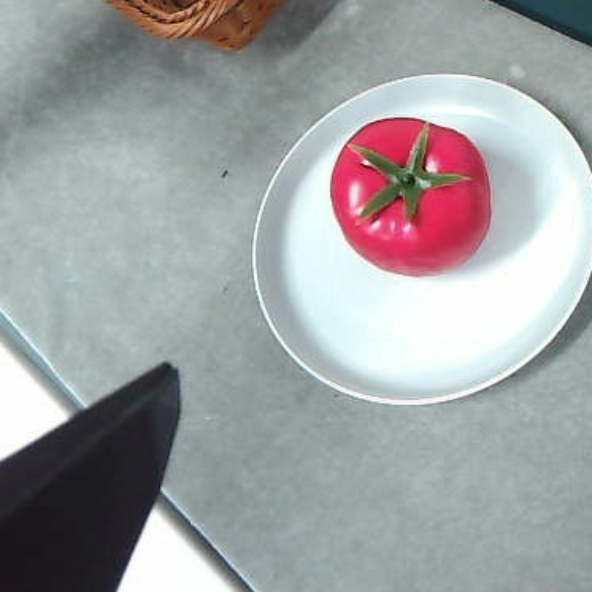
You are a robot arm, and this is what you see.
**Would turning the camera left reduce the error in centring the white plate at (386, 337)?**
No.

**To tow the tomato at (410, 183) closer to the centre of the photo, which side of it should the rope be tied to, left or right?**
Left.

